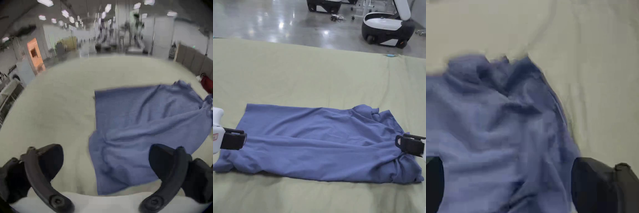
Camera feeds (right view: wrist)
How far from the camera would you say point [459, 113] is? Use a full sentence.

In this image, the depth of point [459, 113] is roughly 0.25 metres.

How far from the camera would you say the shirt at [452, 135] is? Use a full sentence.

In this image, the depth of the shirt at [452, 135] is roughly 0.24 metres.

How far from the camera would you say point [536, 52] is? Use a full sentence.

In this image, the depth of point [536, 52] is roughly 0.39 metres.

How far from the camera would you say point [583, 79] is? Use a full sentence.

In this image, the depth of point [583, 79] is roughly 0.33 metres.

How far from the camera would you say point [479, 174] is? Use a full sentence.

In this image, the depth of point [479, 174] is roughly 0.21 metres.

How far from the camera would you say point [610, 152] is? Use a full sentence.

In this image, the depth of point [610, 152] is roughly 0.24 metres.

Are the camera and point [518, 165] separated by more than 0.3 metres?

No

How far from the camera would you say point [511, 180] is? Use a full sentence.

Point [511, 180] is at a depth of 0.21 metres.

